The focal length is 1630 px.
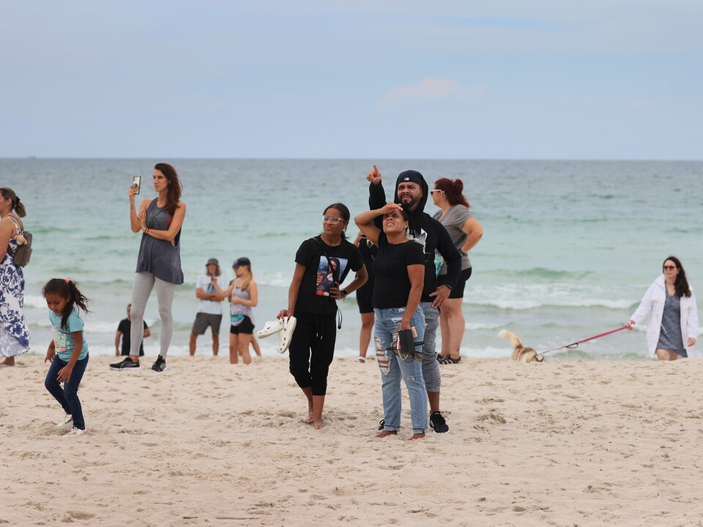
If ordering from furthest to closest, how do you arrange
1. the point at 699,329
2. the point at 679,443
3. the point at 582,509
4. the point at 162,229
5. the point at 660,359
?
the point at 699,329 → the point at 660,359 → the point at 162,229 → the point at 679,443 → the point at 582,509

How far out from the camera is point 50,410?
12.5 m

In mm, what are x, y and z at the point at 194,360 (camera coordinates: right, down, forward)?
(-1730, 1069, 17956)

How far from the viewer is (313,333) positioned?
37.5 feet

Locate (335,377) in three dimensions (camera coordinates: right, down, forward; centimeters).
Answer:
(-15, 108, 1545)

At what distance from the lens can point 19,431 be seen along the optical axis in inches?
447

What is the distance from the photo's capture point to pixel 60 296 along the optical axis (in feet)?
33.7

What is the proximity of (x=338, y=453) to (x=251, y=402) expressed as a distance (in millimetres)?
2889

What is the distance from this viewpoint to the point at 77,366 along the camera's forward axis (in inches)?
427

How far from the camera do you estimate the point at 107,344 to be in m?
25.6

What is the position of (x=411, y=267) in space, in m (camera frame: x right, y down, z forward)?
(0.38, 0.03, 10.38)

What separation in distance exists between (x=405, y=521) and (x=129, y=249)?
4021 cm

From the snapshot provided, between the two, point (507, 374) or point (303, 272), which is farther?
point (507, 374)

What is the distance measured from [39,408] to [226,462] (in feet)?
9.70

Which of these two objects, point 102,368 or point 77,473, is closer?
point 77,473

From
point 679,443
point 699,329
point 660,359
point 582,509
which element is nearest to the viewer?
point 582,509

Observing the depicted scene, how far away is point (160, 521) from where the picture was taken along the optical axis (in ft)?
27.3

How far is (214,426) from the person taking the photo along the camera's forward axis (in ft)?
38.9

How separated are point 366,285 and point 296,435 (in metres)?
4.53

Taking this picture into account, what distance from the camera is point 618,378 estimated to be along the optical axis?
15121mm

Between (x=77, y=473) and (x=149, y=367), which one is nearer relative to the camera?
(x=77, y=473)

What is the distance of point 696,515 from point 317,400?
3.89 meters

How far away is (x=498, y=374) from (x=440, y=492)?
6425 mm
